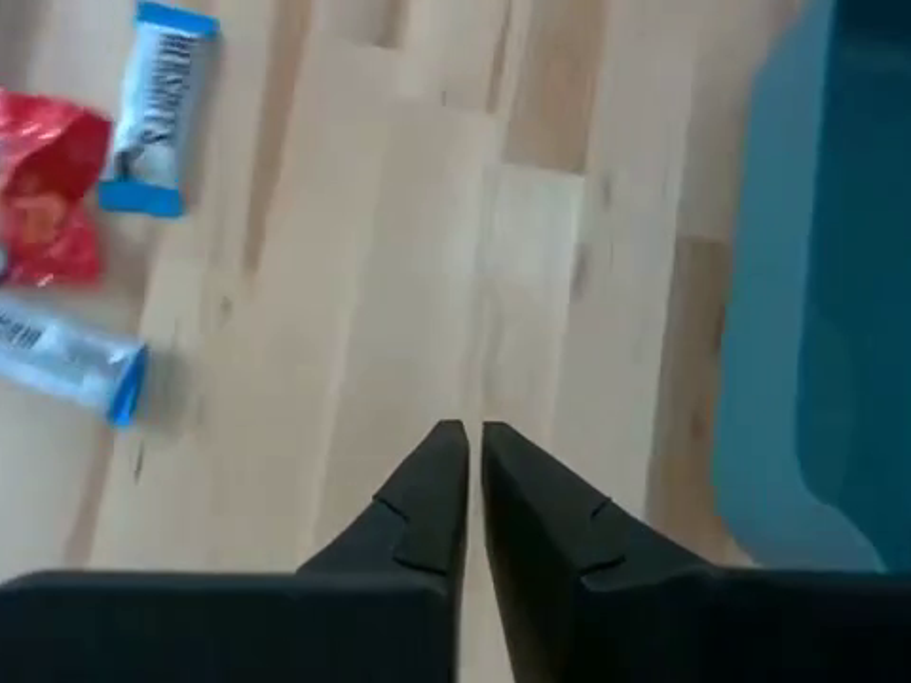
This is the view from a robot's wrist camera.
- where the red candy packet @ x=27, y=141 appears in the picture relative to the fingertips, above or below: above
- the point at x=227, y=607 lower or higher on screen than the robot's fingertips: lower
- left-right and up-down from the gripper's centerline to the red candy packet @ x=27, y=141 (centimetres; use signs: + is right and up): [-16.8, +5.0]
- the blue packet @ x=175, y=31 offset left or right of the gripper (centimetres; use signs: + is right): -11.8
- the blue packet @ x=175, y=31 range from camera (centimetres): 26.5
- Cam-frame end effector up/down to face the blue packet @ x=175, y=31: up
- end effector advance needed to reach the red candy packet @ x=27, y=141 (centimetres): 15.9
